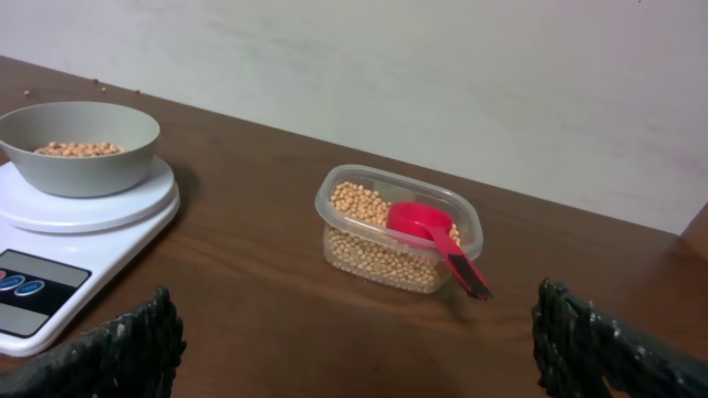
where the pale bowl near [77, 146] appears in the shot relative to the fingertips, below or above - Above.
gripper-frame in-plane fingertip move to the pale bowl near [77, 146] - Left 264 millimetres, down 26 millimetres.
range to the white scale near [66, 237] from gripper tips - 300 millimetres.
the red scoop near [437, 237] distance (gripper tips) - 225 millimetres.
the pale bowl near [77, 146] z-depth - 341 millimetres.
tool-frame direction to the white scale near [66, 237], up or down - Down.
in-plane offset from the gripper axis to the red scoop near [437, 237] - Right 73 millimetres, down 87 millimetres.
